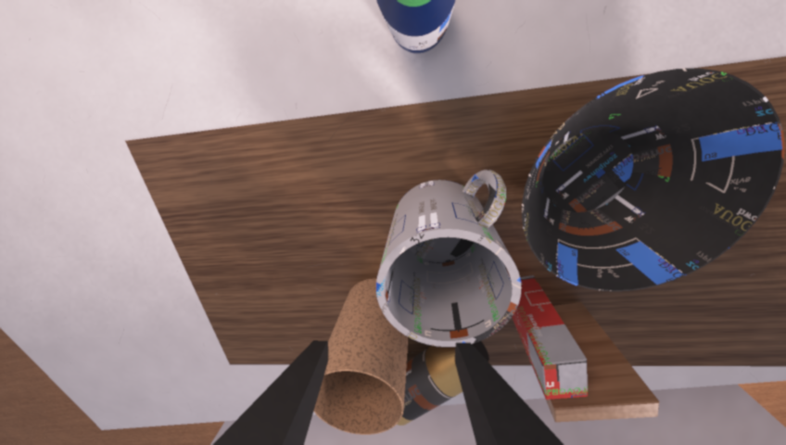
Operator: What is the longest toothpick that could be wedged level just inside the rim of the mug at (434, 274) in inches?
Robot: 3
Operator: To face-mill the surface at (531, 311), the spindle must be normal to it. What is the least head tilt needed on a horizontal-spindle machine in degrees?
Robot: 0
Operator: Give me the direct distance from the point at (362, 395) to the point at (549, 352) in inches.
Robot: 6
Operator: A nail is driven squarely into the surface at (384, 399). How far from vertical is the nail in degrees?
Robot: 90
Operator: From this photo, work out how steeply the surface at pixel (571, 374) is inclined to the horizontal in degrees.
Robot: 0
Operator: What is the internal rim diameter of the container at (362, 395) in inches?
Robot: 3
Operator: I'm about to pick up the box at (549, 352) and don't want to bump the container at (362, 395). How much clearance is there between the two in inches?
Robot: 4
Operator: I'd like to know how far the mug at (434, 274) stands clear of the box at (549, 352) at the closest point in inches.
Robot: 2
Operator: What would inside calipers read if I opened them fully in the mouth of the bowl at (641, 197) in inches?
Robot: 5
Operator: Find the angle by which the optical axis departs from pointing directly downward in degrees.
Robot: 24
